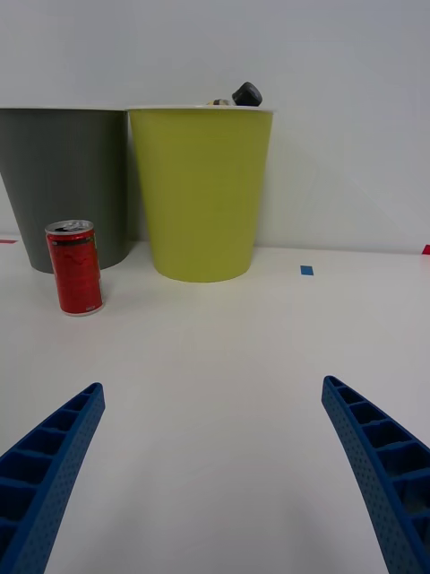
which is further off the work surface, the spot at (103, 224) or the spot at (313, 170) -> spot at (313, 170)
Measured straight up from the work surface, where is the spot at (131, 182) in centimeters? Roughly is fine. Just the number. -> 11
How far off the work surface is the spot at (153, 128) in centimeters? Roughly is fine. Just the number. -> 21
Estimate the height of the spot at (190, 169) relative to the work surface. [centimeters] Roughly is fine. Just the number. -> 16
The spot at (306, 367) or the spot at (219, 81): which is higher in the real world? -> spot at (219, 81)
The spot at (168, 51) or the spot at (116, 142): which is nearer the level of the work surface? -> spot at (116, 142)
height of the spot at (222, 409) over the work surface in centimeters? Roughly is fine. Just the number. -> 0
